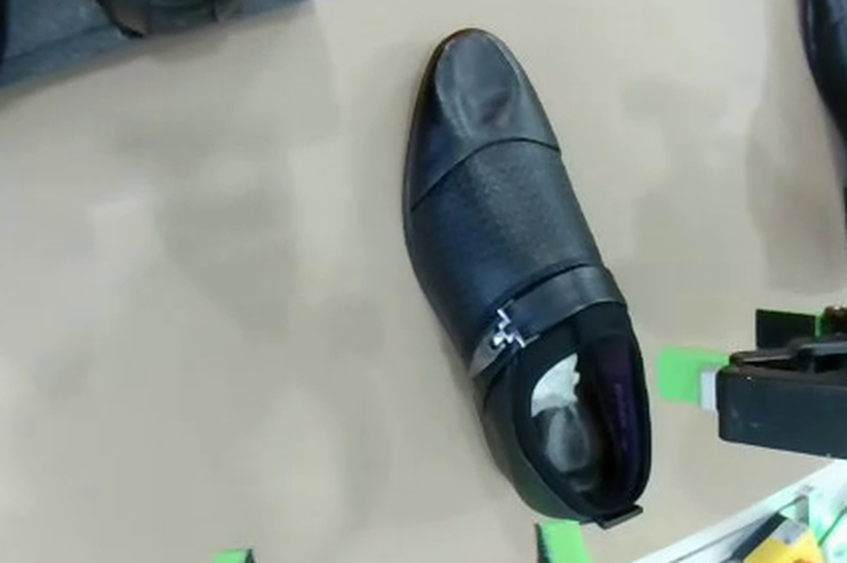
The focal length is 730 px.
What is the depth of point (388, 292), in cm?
40.5
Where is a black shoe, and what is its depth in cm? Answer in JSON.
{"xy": [518, 286], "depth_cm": 35.1}
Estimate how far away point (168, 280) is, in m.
0.372
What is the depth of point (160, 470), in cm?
39.3
